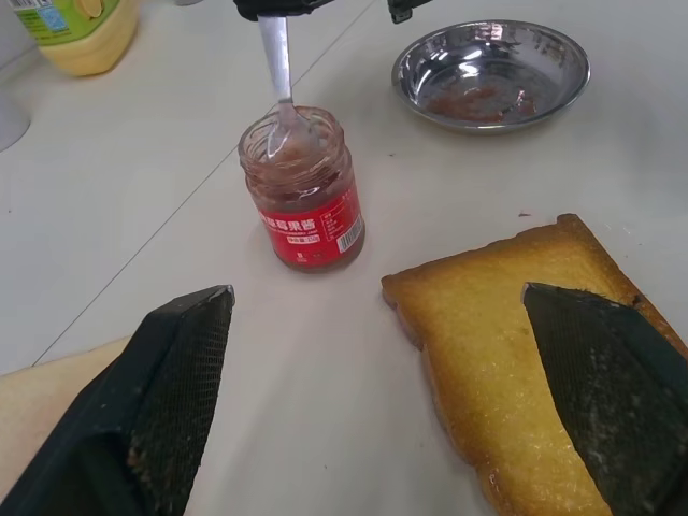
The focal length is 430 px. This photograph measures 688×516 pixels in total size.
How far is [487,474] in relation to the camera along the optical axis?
0.518 ft

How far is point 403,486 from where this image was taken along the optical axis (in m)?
0.181

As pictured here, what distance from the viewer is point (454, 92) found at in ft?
1.099

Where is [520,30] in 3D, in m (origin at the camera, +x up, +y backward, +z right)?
(0.188, -0.338, 0.144)

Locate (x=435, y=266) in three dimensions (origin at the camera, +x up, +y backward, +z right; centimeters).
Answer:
(-0.1, -22.1, 4.9)

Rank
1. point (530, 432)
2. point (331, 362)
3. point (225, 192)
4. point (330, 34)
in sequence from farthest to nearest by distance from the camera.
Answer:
point (330, 34) → point (225, 192) → point (331, 362) → point (530, 432)

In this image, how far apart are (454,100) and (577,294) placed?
28.4 centimetres

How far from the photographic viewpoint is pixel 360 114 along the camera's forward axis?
340mm

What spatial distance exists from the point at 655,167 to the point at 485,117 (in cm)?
11.4

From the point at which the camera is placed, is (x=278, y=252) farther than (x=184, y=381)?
Yes

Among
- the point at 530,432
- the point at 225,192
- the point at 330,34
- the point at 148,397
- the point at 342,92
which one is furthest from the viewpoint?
the point at 330,34

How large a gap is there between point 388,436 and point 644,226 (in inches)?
7.34

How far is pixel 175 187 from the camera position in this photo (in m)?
0.323

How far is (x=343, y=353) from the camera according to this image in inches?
8.74

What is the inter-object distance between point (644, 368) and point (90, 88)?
52.7 centimetres

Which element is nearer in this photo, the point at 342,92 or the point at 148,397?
the point at 148,397

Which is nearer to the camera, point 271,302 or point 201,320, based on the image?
point 201,320

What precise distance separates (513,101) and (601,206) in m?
0.113

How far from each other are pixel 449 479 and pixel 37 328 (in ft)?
0.837

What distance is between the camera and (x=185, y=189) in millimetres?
320

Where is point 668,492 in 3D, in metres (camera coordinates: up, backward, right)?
(-0.033, -0.060, 0.046)

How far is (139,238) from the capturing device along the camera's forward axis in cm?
29.7

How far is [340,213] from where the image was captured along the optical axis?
226 millimetres
